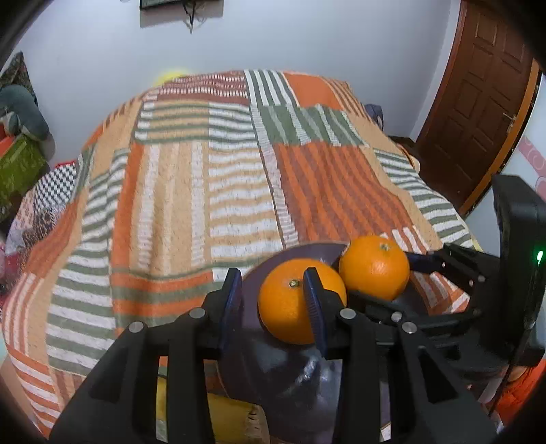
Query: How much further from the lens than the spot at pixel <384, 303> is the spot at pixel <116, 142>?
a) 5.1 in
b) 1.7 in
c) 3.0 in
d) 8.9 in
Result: a
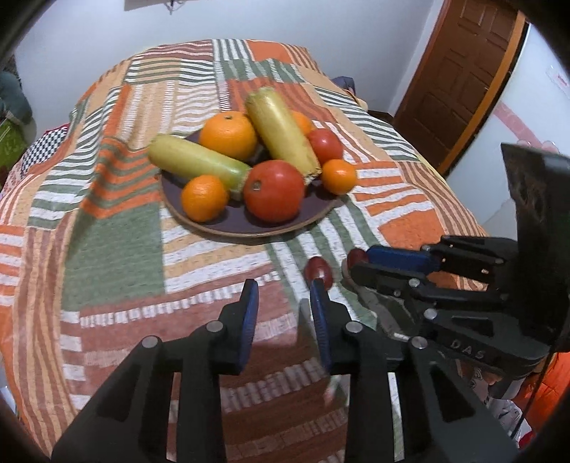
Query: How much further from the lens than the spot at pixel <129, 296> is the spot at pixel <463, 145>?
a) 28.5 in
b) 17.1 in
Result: a
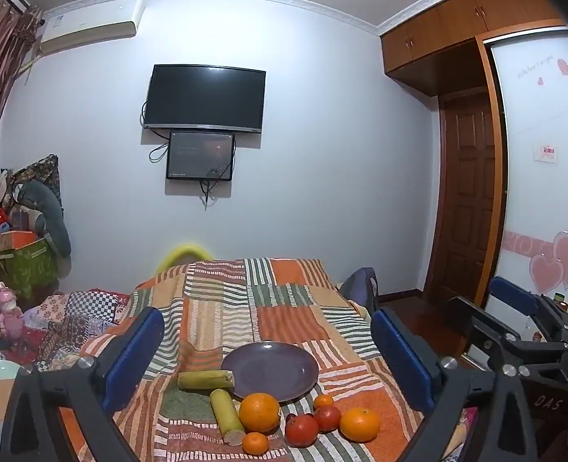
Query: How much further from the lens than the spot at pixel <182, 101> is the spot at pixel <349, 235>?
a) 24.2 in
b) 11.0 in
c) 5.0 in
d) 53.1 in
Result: a
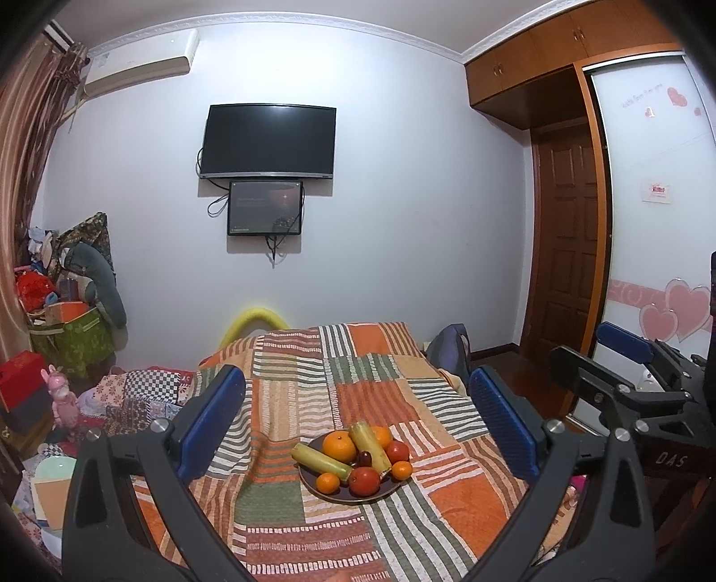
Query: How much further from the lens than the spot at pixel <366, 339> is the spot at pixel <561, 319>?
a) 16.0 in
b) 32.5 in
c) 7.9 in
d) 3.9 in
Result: b
